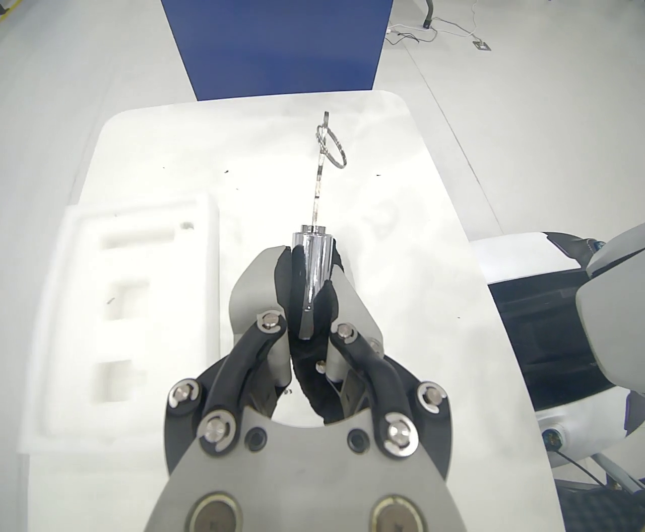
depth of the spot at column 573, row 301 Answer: Approximately 566 millimetres.
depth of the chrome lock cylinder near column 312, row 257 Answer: Approximately 113 millimetres.
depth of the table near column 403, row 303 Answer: Approximately 317 millimetres.
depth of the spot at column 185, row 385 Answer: Approximately 73 millimetres.
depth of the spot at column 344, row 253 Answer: Approximately 344 millimetres.
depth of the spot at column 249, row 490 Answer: Approximately 49 millimetres.
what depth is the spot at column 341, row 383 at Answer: Approximately 87 millimetres.
